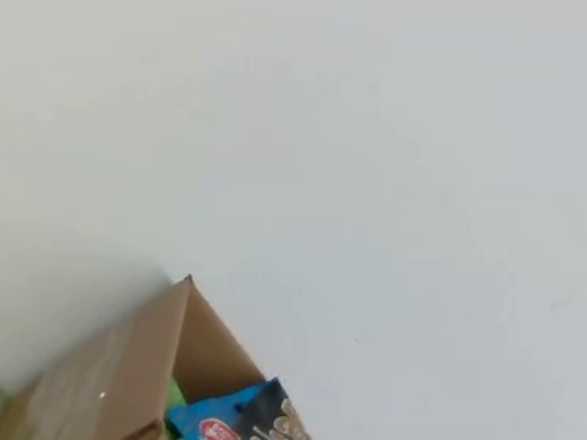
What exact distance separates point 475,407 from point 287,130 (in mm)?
284

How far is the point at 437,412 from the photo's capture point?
79.2 centimetres

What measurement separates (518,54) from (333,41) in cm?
13.9

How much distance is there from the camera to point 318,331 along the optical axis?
76.4 centimetres

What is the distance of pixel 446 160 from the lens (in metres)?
0.73

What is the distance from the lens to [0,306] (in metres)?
0.74

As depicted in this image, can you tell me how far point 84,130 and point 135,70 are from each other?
0.06 m

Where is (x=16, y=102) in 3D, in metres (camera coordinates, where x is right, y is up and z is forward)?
(-0.197, 0.084, 0.697)

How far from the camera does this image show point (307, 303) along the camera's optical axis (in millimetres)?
757

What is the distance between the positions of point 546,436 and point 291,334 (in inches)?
9.43

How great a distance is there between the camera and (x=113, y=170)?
28.19 inches

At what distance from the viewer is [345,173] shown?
730 mm

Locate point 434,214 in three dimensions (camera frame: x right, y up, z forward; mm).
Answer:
(110, 4, 743)

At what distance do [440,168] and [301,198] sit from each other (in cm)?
11.0

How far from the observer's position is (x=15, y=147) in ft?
2.31

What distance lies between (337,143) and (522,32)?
0.521ft

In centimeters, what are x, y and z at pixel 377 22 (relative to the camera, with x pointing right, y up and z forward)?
(6.1, 14.4, 70.3)

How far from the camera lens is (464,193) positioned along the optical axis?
0.74 m
